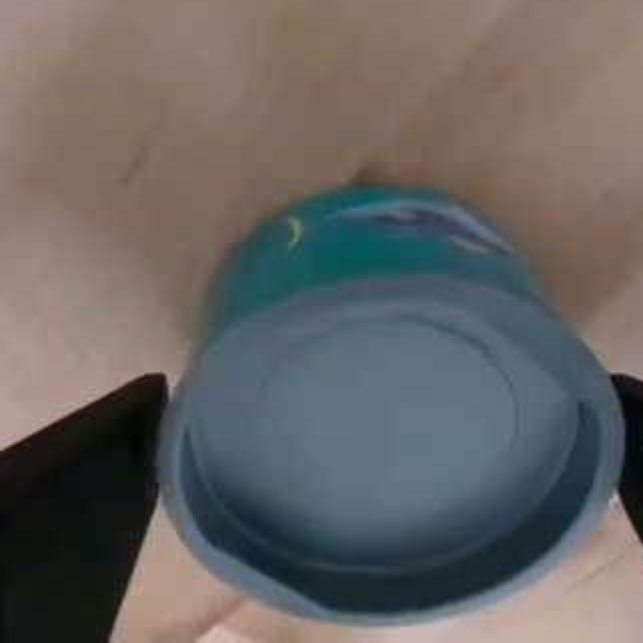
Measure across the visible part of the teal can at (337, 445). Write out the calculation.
Real size ≈ 5.9 cm
Edge pixels: (192, 551), (541, 299)
Size in pixels = √((541 − 192)² + (551 − 299)²) = 430 px
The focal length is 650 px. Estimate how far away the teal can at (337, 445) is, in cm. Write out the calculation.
Depth = focal length × real size ÷ size in pixels = 650 × 5.9 ÷ 430 = 8.9 cm
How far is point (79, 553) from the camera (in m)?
0.074
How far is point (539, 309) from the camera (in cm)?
8.1
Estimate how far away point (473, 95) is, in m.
0.094
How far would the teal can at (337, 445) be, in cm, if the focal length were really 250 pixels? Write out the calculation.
Depth = focal length × real size ÷ size in pixels = 250 × 5.9 ÷ 430 = 3.4 cm
